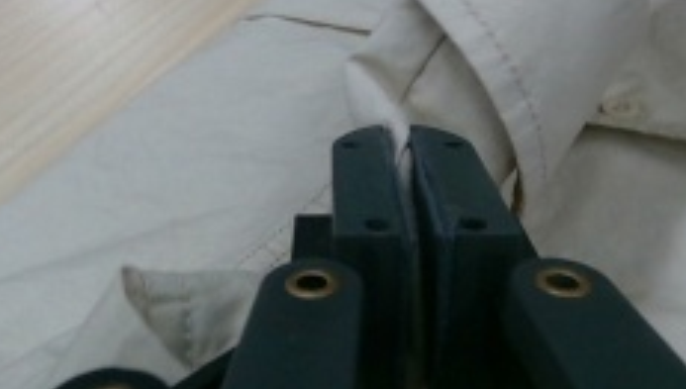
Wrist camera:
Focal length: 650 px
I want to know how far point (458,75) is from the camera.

Roughly 12.7 cm.

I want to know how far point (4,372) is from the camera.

Roughly 17.5 cm.

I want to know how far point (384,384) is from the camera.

Roughly 8.0 cm.

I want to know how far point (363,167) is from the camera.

Roughly 9.6 cm.

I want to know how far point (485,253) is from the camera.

Roughly 7.7 cm.

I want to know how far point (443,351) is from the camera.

Roughly 8.0 cm.

